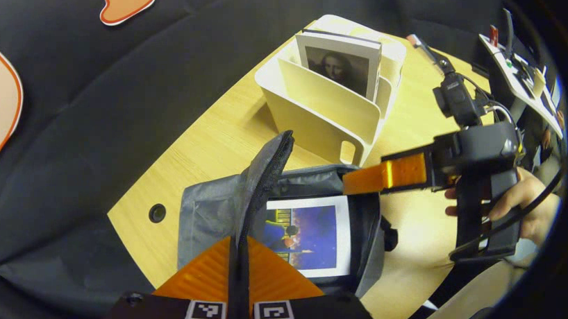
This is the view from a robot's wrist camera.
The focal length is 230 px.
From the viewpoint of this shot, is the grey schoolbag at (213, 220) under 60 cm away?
yes
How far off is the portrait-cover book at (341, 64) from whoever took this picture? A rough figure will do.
38 cm
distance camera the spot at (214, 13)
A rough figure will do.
41 cm
